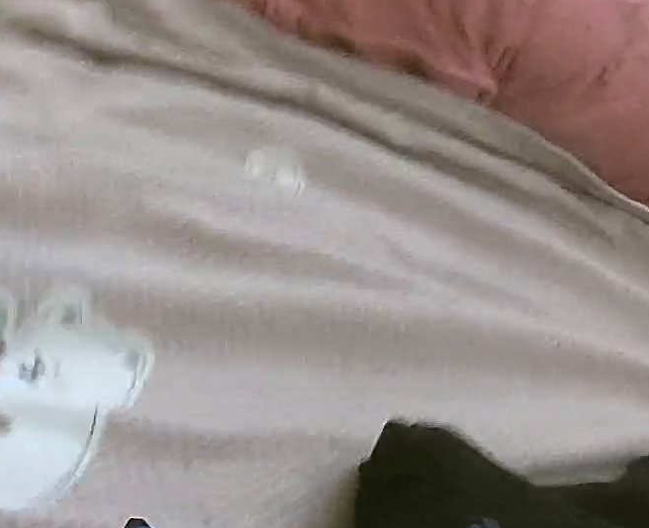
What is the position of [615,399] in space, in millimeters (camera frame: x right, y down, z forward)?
(149, 63, 280)

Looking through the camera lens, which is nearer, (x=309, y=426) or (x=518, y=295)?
(x=309, y=426)

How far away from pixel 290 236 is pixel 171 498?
0.142m

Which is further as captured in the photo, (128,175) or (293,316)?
(128,175)

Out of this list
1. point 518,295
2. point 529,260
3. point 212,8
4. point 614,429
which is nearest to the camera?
point 614,429

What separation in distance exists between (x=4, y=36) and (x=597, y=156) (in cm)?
41.6

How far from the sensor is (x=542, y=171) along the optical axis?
16.33 inches

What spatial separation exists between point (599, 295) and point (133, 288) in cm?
27.6

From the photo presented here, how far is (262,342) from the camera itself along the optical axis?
0.726 ft

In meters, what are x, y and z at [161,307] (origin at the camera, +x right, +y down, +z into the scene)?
(-0.058, 0.015, 0.214)

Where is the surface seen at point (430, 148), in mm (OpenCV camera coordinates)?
(70, -78, 398)

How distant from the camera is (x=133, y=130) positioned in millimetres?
306

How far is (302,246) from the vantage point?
0.897ft

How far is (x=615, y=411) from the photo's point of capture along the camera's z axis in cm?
27.2

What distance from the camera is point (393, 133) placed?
0.394 m

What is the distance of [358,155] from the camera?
36.1 cm

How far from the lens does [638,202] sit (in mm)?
411

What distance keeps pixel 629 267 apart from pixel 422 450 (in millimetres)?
292

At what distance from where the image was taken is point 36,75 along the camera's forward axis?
0.314 m

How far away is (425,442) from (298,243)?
0.387 ft

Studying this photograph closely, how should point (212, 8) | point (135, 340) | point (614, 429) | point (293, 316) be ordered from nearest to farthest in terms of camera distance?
point (135, 340) → point (293, 316) → point (614, 429) → point (212, 8)

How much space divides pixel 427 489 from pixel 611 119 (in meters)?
0.347

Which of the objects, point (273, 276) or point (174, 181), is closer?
point (273, 276)
